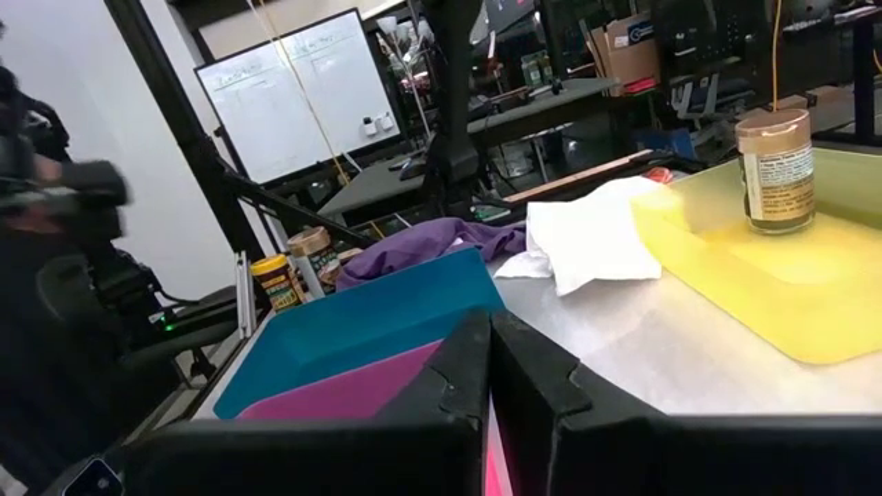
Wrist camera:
Should the yellow tray at pixel column 824, row 312 go left or right if it is to be horizontally centred in this photo? -> Left.
Horizontal direction for moving the yellow lid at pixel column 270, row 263 to the tan-lidded jar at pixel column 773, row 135? (left/right) -> Right.
The yellow tray at pixel column 824, row 312 is the goal: which vertical direction on screen gets the tan-lidded jar there? -> Down.
Which vertical direction in the image is the tan-lidded jar from the yellow lid? Answer up or down. -> Up.
Tell me whether the yellow lid has to head closer to the camera or farther from the camera to reach the tan-lidded jar. -> Closer.
If the robot picked up the tan-lidded jar and carried it to the yellow tray at pixel column 824, row 312, would that object end up farther from the camera or closer to it than where it started? -> Closer.
